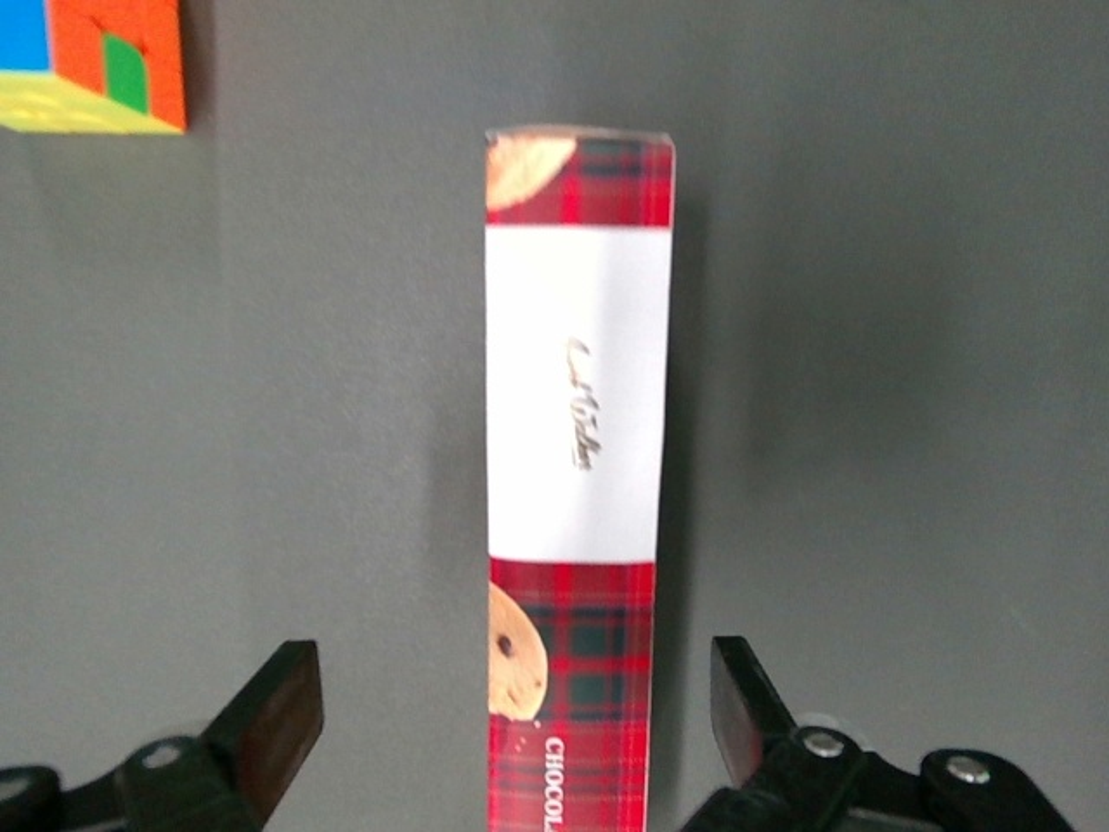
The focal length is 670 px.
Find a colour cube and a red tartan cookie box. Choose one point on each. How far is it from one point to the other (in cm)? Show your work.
Colour cube: pixel (87, 65), depth ≈ 17.7 cm
Red tartan cookie box: pixel (579, 198), depth ≈ 14.3 cm
Offset across the image ≈ 13.8 cm
Depth offset = 17.7 − 14.3 = 3.4 cm
Straight-line distance = √(offset across the image² + depth offset²) = √(13.8² + 3.4²) = 14.2 cm
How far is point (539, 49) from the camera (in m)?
0.214
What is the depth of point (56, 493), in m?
0.243
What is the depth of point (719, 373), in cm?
23.0
